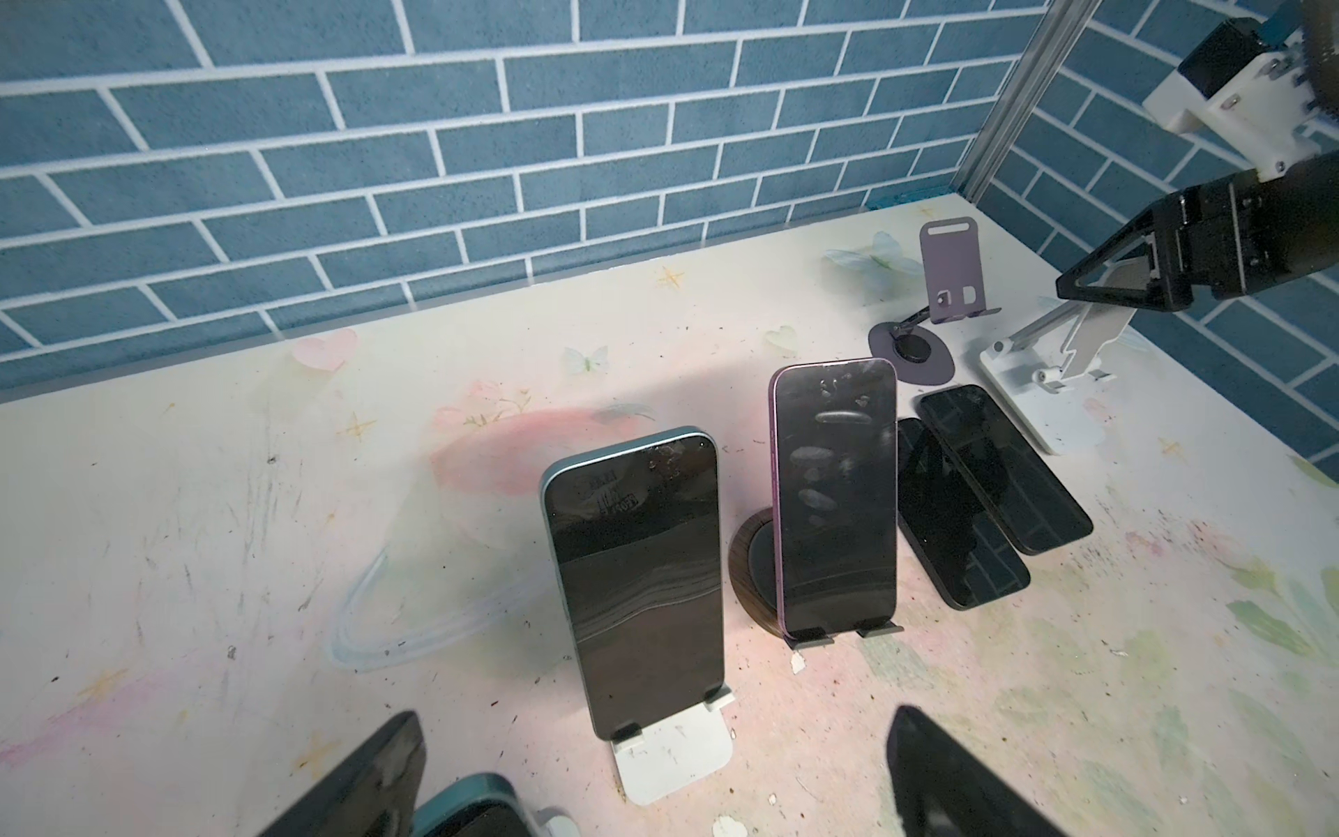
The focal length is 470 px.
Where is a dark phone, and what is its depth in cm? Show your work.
Pixel: (834, 402)
Edge pixels: (831, 362), (841, 631)
Span in pixels = sqrt((841 - 831)**2 + (631 - 362)**2) = 269 px
True span ~ 14.3 cm
Distance = focal length * true span / span in pixels = 470 * 14.3 / 269 = 25.0 cm
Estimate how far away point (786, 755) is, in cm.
27.2
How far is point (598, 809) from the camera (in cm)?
25.1
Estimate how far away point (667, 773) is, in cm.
25.7
